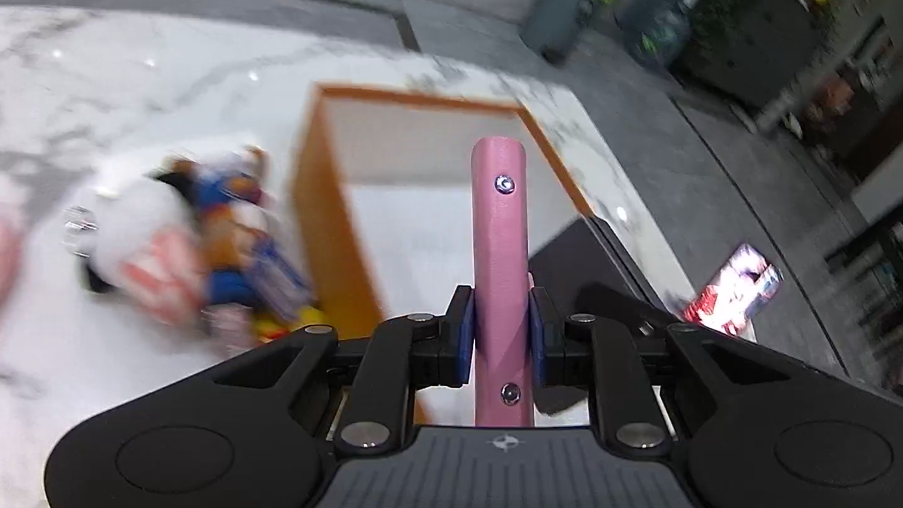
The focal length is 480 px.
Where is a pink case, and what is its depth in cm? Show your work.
Pixel: (497, 158)
Edges: (474, 282), (528, 281)
Size in pixels = √((528 − 474)² + (282 − 281)²) = 54 px
True size ≈ 1.5 cm
Depth = focal length × true size ÷ size in pixels = 480 × 1.5 ÷ 54 = 13.3 cm
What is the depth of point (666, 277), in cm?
57.5
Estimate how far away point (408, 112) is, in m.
0.37
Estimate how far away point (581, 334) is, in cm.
10.3
